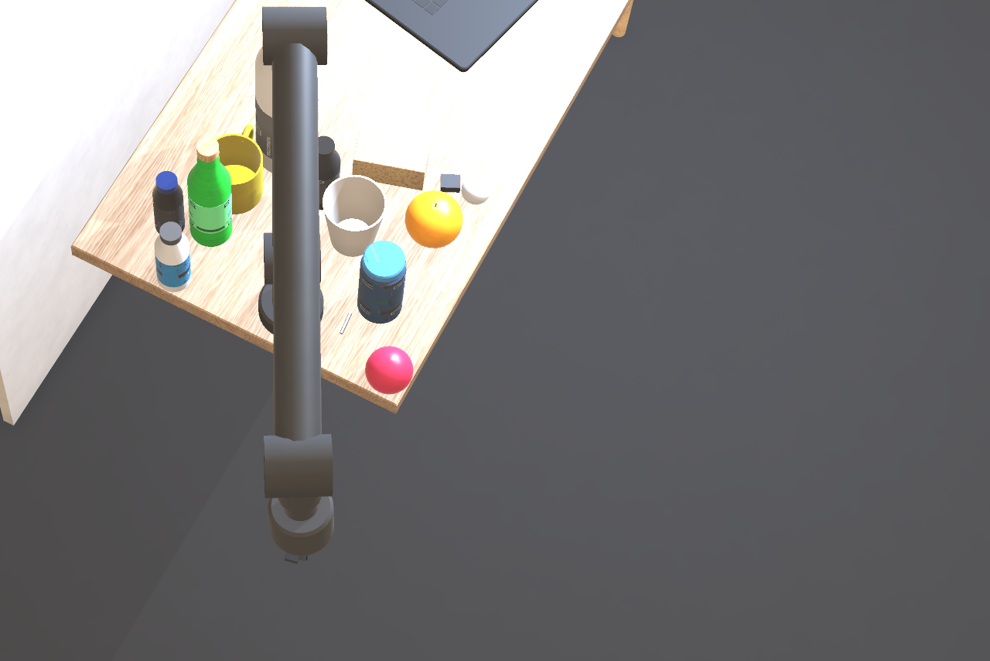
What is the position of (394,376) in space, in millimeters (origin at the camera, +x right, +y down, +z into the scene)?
(-137, 63, 3219)

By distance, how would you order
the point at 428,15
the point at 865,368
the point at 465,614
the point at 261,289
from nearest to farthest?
the point at 261,289 → the point at 428,15 → the point at 465,614 → the point at 865,368

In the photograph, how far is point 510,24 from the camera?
3.543 metres

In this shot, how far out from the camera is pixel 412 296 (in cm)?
334.1

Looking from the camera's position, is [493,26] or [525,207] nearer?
[493,26]

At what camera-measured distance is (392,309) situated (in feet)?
10.762

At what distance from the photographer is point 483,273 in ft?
14.032

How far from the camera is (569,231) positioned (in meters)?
4.330

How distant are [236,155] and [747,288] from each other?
126.2 cm

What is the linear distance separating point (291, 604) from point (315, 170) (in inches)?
55.36

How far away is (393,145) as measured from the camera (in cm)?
338.4

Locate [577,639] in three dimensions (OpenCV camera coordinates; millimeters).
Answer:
(139, 523, 3987)

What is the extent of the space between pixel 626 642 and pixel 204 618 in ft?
2.340

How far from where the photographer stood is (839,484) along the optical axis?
415.6cm

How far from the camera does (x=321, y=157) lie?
327.3 centimetres

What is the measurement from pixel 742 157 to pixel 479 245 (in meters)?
1.172

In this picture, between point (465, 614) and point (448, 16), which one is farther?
point (465, 614)
